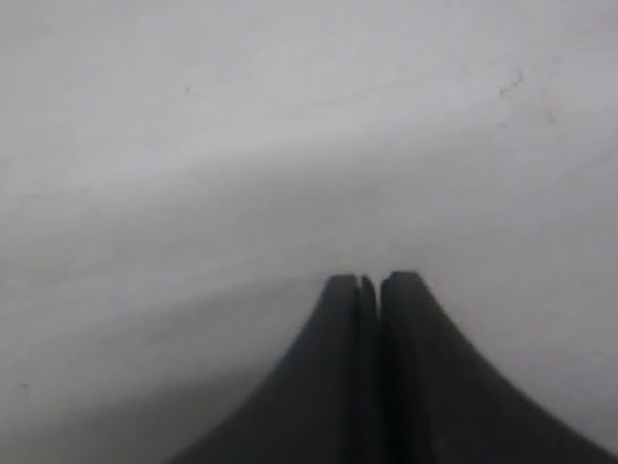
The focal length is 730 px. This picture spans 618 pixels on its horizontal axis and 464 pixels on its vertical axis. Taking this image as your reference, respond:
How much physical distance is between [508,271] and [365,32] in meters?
0.07

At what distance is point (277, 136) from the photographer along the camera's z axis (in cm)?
17.6

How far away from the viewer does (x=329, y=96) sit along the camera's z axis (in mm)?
175

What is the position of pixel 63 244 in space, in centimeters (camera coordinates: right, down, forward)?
(-5.7, 0.3, 17.9)

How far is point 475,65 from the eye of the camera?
0.573 feet

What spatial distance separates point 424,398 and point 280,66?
0.11 m

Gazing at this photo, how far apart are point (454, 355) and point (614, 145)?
0.363 feet

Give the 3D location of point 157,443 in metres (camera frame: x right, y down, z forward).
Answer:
(-0.035, 0.049, 0.182)

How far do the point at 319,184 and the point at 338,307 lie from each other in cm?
7.7

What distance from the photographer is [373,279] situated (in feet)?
0.59

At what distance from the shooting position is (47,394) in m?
0.18

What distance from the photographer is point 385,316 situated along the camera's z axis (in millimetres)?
103

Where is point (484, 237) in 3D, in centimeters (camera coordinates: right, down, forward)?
(4.3, 0.1, 17.8)

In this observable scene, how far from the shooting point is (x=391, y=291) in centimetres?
10.9

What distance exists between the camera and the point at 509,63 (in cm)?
17.4

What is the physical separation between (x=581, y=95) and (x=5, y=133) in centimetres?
13.7

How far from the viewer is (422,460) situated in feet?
0.22

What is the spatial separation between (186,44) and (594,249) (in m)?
0.11
